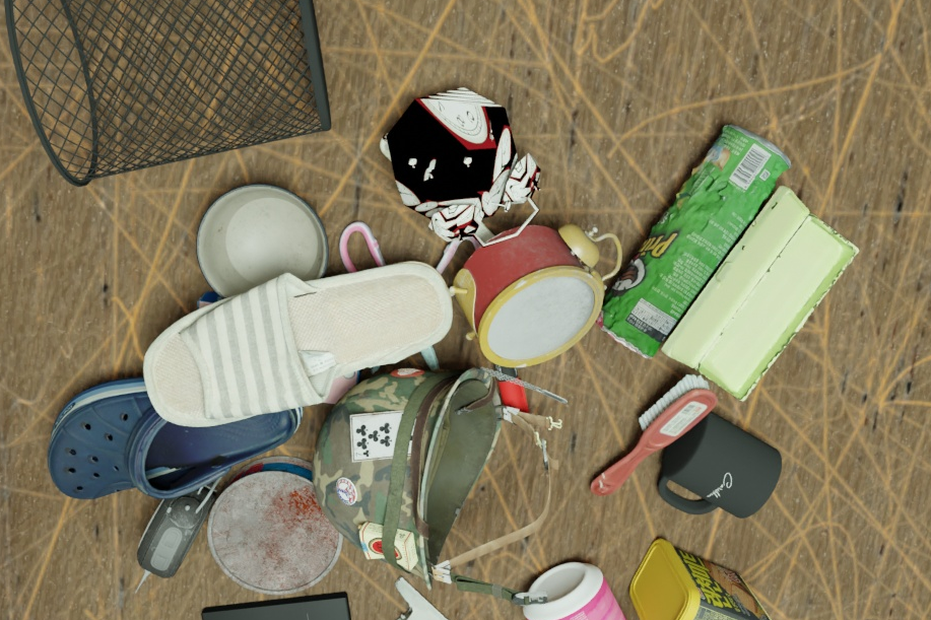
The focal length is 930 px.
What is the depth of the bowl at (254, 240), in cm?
84.9
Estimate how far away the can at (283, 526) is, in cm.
92.2
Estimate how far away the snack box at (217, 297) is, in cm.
88.2
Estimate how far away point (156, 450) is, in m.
0.805
